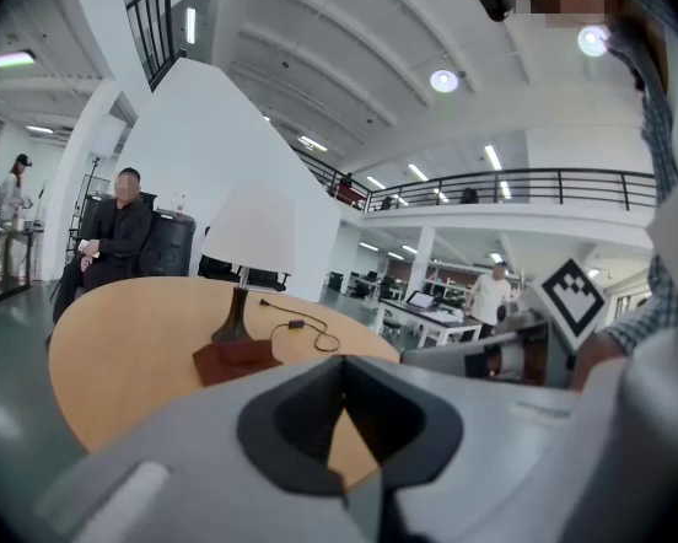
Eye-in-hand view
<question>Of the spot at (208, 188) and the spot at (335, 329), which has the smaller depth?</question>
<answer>The spot at (335, 329)</answer>
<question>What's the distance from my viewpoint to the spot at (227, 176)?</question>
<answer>225 centimeters</answer>
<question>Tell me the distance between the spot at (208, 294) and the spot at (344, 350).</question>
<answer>54 centimeters</answer>
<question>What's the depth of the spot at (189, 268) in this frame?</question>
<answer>210 centimeters</answer>
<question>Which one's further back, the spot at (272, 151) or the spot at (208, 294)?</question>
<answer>The spot at (272, 151)</answer>
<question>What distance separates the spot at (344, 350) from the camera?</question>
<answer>51 centimeters</answer>
